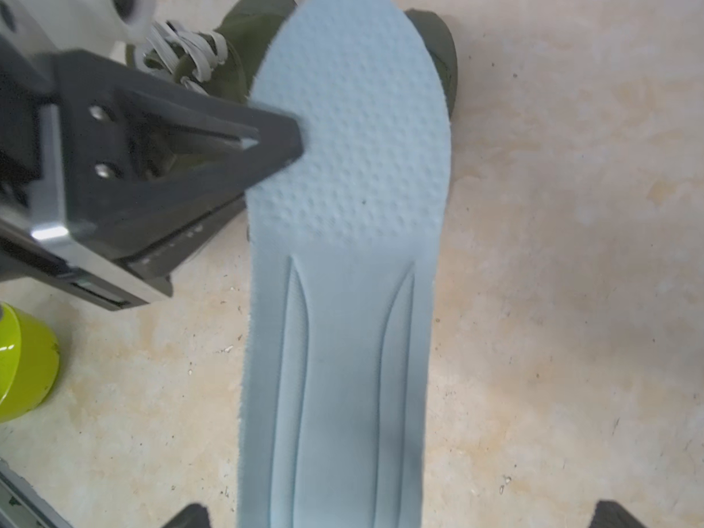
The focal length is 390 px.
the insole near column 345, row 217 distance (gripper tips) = 8.9 cm
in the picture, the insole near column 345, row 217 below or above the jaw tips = above
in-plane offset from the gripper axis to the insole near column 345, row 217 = left by 2.2 cm / up by 4.6 cm
